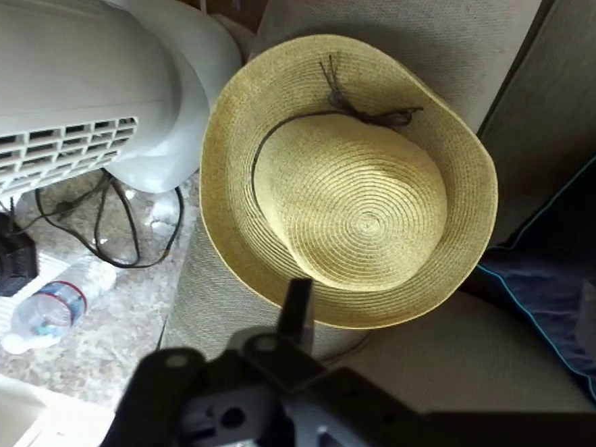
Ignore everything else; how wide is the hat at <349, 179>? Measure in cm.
32.1 centimeters.

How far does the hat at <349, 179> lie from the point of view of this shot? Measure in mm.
437 millimeters.

